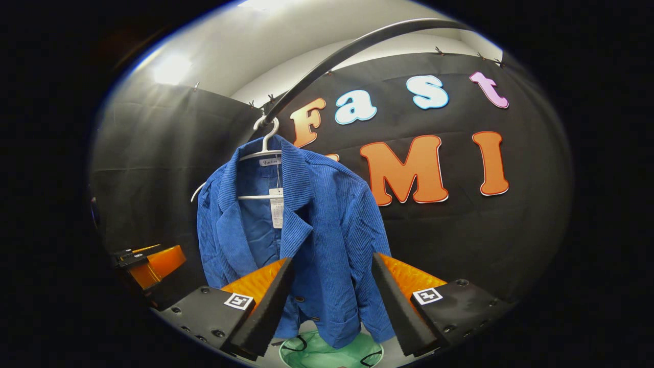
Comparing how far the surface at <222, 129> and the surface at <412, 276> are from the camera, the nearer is the surface at <412, 276>.
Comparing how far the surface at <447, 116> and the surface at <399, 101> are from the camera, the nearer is the surface at <447, 116>.
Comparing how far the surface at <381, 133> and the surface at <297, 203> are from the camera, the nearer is the surface at <297, 203>.
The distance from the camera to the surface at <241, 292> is 7 cm.
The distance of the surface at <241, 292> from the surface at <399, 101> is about 90 cm.
